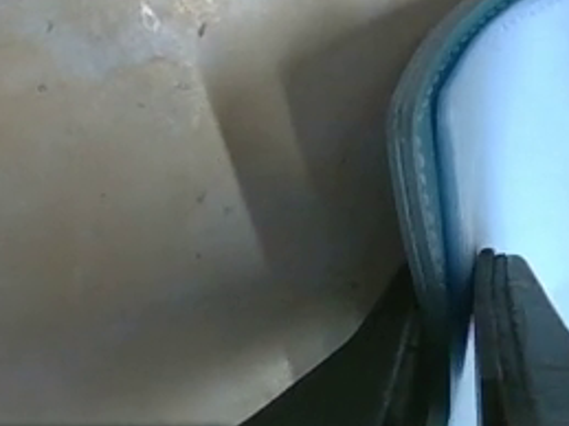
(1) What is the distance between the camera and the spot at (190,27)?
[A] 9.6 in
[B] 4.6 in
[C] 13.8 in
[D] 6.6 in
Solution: B
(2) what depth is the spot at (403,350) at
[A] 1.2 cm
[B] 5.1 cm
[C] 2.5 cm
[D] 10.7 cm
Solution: D
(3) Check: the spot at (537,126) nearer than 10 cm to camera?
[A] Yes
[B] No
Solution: B
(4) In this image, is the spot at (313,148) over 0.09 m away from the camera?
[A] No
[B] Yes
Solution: B
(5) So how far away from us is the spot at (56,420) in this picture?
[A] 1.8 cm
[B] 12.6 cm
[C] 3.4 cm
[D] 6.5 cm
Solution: B
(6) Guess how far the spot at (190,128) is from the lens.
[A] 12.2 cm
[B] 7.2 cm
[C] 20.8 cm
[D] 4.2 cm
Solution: A
